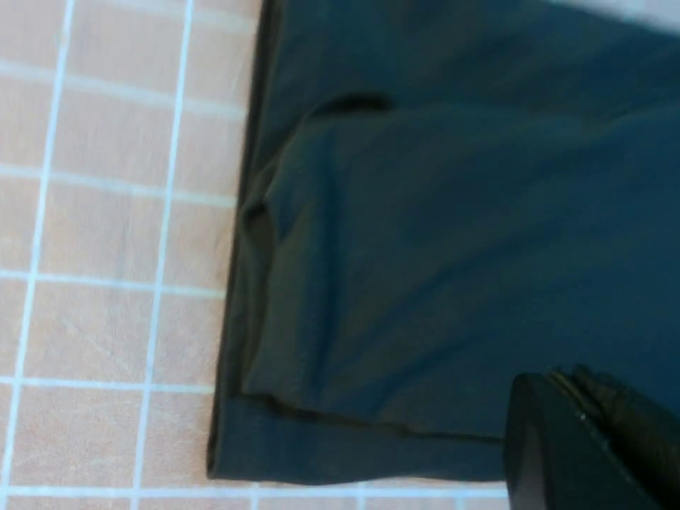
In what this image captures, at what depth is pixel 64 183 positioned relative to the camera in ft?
0.836

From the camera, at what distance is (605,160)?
299 millimetres

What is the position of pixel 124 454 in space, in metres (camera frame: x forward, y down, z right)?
(0.250, 0.079, -0.085)

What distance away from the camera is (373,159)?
0.263 m

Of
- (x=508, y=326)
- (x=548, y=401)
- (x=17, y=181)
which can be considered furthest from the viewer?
(x=508, y=326)

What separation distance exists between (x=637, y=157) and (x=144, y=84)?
22.6cm

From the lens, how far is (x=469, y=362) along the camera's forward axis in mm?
271

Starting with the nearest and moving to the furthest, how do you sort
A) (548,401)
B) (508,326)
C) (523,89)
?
(548,401) → (508,326) → (523,89)

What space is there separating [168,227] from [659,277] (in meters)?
0.228

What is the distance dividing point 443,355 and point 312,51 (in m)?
0.140

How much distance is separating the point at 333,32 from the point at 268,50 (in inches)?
1.13

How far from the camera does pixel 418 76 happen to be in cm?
31.0

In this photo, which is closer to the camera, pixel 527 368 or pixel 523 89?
pixel 527 368

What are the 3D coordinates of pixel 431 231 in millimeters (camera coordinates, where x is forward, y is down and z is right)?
(270, -10, 38)

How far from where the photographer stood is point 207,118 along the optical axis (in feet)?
0.912

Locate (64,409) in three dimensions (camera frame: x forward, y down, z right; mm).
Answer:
(245, 60, -107)

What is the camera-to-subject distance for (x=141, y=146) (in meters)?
0.267

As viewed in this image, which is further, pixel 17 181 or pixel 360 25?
pixel 360 25

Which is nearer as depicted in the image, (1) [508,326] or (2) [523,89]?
(1) [508,326]

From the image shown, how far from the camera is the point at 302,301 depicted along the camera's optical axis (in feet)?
0.804

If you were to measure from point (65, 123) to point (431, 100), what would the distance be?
163 millimetres

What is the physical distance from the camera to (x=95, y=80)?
26.3 centimetres

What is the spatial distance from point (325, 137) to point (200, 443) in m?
0.135
